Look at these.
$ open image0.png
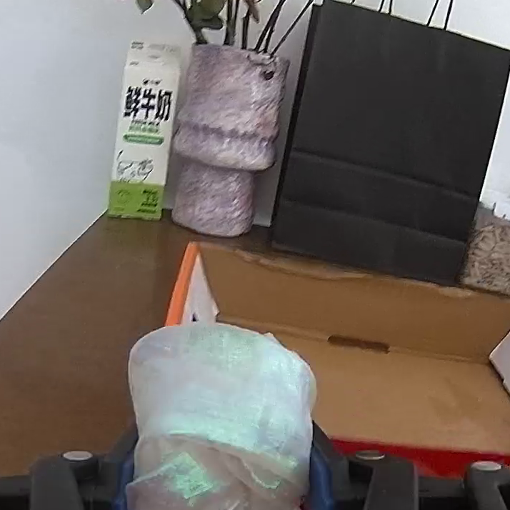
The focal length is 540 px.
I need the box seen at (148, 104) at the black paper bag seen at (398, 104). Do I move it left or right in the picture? right
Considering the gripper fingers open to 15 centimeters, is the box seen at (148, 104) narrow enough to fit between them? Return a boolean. true
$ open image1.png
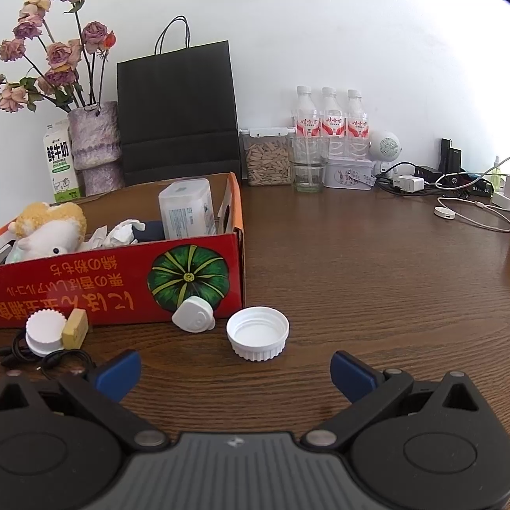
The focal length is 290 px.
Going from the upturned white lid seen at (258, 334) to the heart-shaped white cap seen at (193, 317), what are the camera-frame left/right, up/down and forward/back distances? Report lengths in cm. left: 4.5 centimeters, then up: 0.9 centimeters, then forward: 1.5 centimeters
